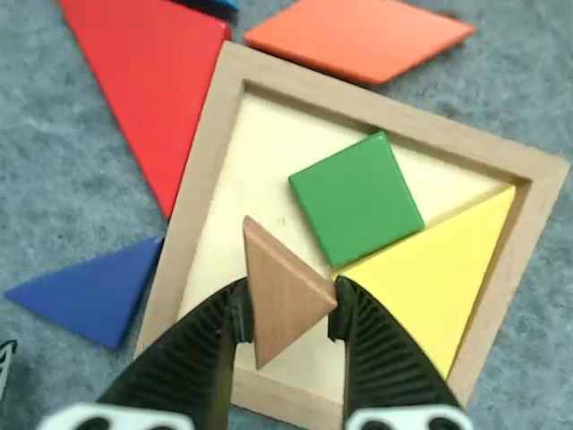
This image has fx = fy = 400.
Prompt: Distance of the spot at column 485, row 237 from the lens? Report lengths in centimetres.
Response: 13.7

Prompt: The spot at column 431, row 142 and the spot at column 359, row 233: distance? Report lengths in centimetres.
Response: 3.8

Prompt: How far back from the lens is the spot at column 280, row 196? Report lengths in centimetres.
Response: 14.7

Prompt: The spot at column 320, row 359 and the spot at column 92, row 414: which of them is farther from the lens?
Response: spot at column 320, row 359

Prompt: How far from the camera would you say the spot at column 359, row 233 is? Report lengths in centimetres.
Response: 13.8

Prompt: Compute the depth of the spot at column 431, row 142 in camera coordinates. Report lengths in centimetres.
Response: 13.5

